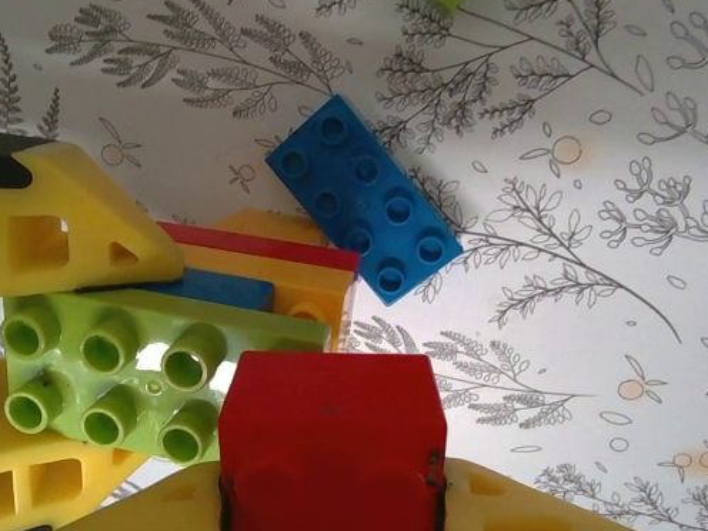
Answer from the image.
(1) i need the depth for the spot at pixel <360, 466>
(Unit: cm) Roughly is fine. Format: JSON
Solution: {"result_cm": 8}
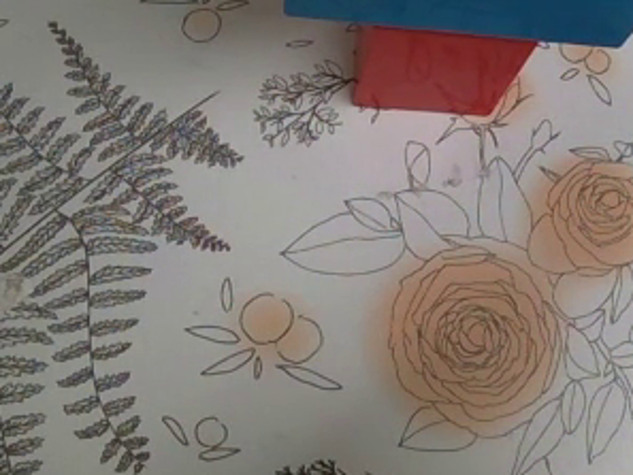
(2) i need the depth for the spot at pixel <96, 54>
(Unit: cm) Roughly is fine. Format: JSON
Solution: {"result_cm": 19}
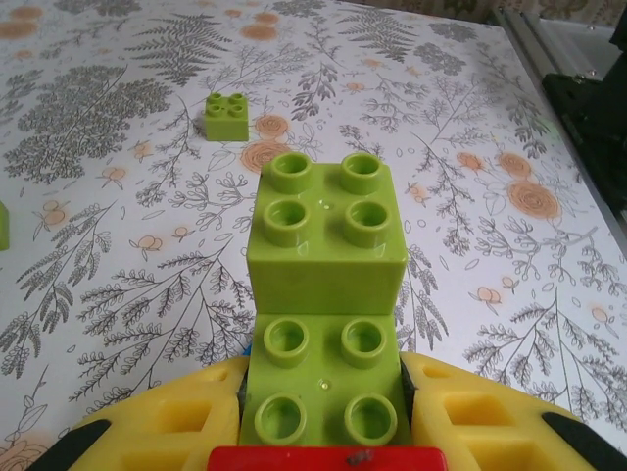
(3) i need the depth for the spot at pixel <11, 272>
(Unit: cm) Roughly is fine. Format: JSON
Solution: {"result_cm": 20}
